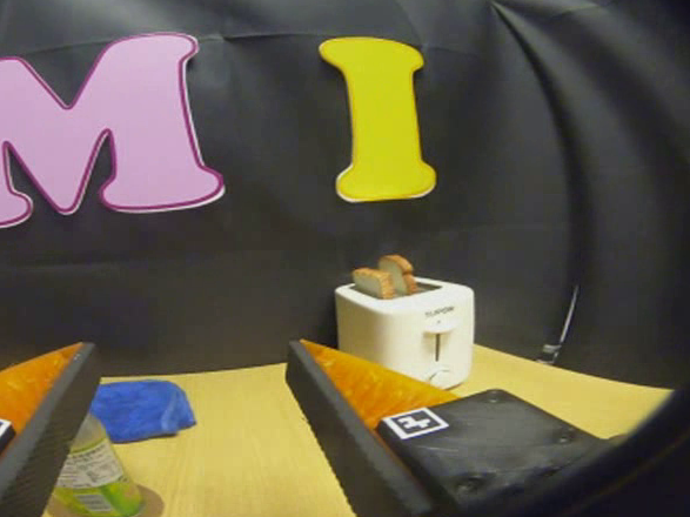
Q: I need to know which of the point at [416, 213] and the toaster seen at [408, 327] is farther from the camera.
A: the point at [416, 213]
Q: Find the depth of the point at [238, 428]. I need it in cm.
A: 40.2 cm
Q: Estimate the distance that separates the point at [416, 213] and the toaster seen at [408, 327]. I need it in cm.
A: 26.5 cm
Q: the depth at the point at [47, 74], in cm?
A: 31.3 cm
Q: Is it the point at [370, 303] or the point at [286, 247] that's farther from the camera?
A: the point at [286, 247]
